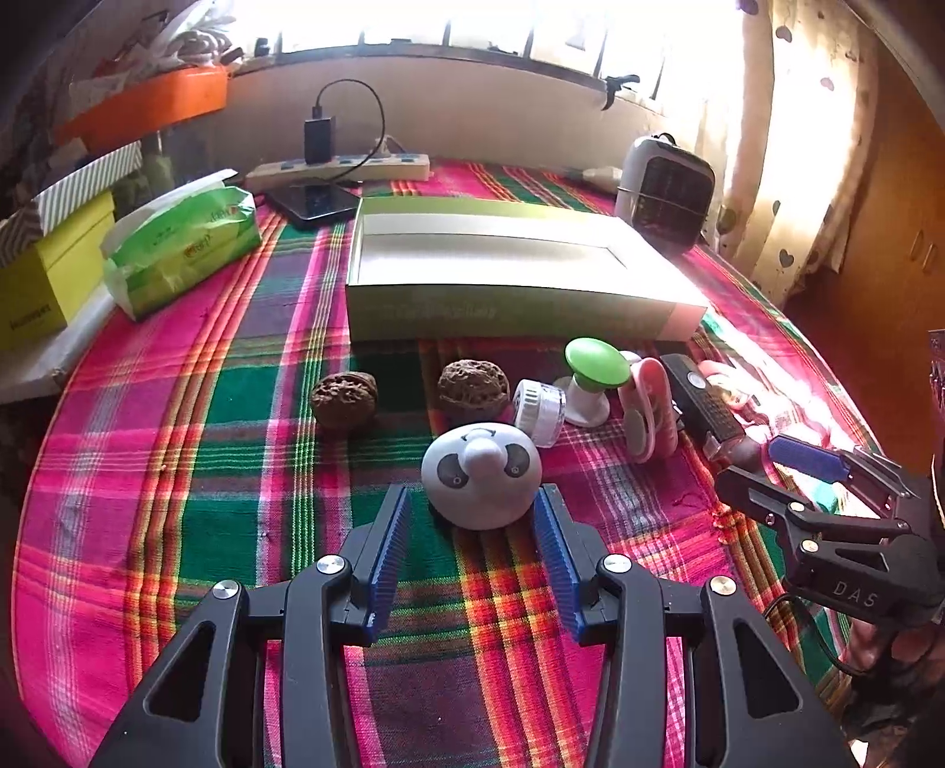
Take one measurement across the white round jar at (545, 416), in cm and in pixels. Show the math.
Real size: about 2.1 cm
Edges: (515, 410), (564, 420)
Size in the image = sqrt((564 - 515)^2 + (420 - 410)^2) = 50 px
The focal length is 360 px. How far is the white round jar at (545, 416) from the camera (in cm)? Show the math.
Distance = focal length * real size / size in the image = 360 * 2.1 / 50 = 15.1 cm
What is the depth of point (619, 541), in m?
0.134
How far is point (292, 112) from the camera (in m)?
0.392
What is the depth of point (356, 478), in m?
0.138
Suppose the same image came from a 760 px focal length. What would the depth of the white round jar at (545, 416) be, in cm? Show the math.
Distance = focal length * real size / size in the image = 760 * 2.1 / 50 = 31.9 cm
